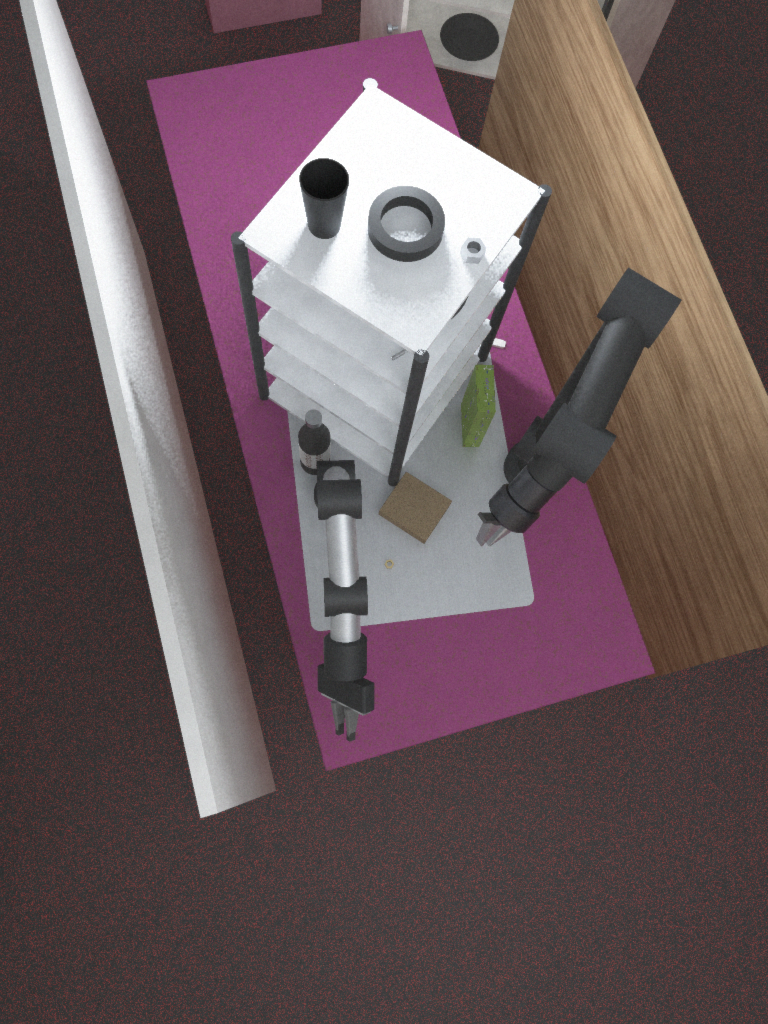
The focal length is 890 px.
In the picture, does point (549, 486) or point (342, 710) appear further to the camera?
point (342, 710)

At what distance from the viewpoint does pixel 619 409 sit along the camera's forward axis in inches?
83.68

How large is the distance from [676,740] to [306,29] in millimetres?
2470

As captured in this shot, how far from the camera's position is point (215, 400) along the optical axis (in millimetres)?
2525

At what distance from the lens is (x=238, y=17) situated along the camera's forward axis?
2.844 metres

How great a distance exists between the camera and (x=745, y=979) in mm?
2187

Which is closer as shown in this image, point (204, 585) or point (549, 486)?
point (549, 486)

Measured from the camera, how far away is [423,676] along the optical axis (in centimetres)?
168.3

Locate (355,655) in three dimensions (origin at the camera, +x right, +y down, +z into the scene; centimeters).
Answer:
(-4.6, 23.2, 144.2)

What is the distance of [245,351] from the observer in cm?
184.7

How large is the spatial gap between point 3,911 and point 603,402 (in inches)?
73.13

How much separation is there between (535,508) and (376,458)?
0.511 m

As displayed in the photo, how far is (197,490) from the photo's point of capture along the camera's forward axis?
2.219 meters

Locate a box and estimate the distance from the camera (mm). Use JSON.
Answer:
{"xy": [415, 507], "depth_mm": 1744}

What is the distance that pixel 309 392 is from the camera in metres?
1.669

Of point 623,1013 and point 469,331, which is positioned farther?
point 623,1013

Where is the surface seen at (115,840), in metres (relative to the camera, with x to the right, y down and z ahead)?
(-0.659, 0.807, 2.186)

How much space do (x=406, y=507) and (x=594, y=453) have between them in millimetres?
542
